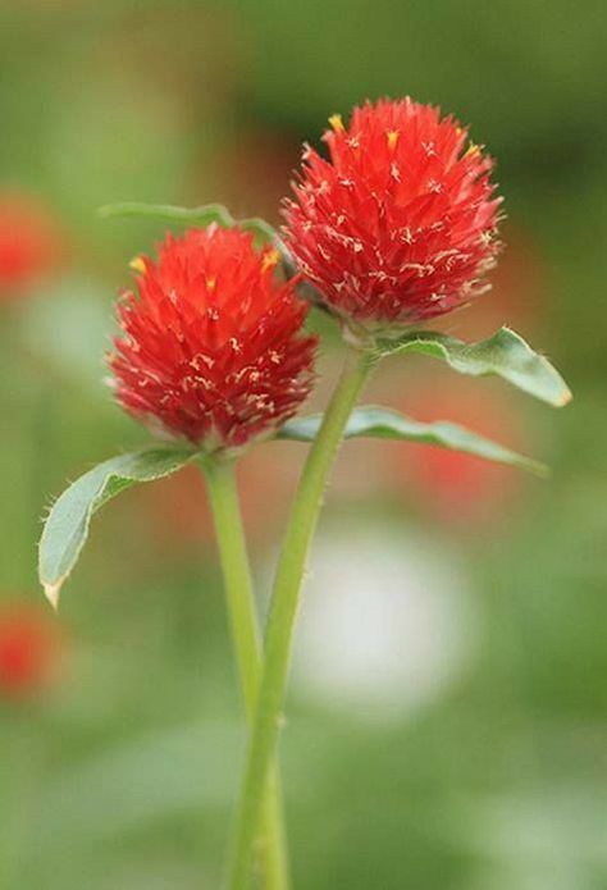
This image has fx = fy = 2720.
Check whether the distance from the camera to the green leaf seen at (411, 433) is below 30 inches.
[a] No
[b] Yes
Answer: b
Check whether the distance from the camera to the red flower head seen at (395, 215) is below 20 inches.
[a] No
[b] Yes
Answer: b
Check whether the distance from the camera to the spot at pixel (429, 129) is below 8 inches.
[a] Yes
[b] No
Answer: b
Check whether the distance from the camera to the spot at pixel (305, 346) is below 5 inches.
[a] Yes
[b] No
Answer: b
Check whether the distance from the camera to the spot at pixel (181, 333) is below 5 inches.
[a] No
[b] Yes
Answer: a
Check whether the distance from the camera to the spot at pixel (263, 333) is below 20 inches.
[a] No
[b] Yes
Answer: b
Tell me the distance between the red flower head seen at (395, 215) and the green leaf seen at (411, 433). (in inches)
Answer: 1.2 inches
